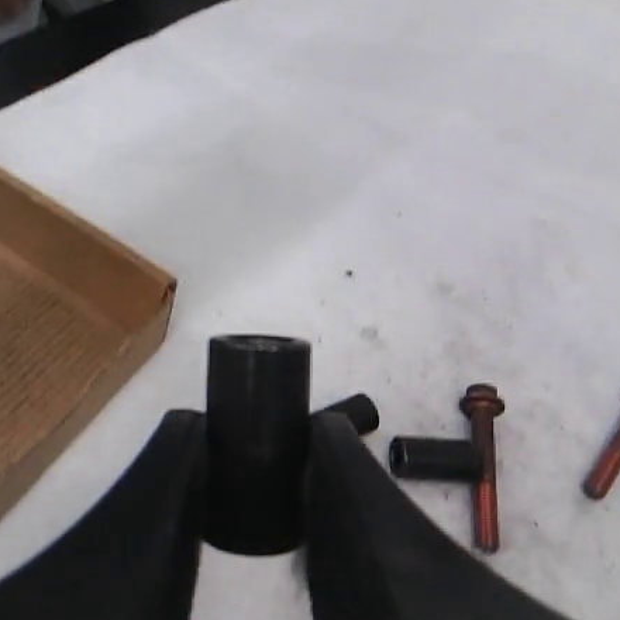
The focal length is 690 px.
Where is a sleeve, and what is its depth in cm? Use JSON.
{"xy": [258, 385], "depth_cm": 10.4}
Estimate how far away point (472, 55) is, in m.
0.539
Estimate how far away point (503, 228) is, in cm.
41.0
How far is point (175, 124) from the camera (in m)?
0.422
